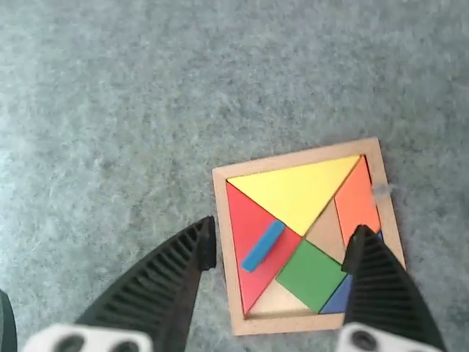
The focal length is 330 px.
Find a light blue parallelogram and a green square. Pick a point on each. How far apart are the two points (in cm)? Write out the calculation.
Light blue parallelogram: at (262, 246), depth: about 24.1 cm
Green square: at (311, 276), depth: about 23.2 cm
Gap across the image: about 3.8 cm
Depth gap = 24.1 - 23.2 = 0.9 cm
Total distance = sqrt(gap across the image^2 + depth gap^2) = sqrt(3.8^2 + 0.9^2) = 3.9 cm
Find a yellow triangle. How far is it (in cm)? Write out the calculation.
Location: (297, 191)
Edge pixels: (293, 167), (305, 233)
Size in pixels = sqrt((305 - 293)^2 + (233 - 167)^2) = 67 px
Physical size: about 4.9 cm
Distance = focal length * physical size / size in pixels = 330 * 4.9 / 67 = 24.1 cm
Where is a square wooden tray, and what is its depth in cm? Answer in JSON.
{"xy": [224, 240], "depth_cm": 25.4}
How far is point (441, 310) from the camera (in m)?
0.213
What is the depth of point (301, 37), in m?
0.259
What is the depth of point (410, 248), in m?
0.222
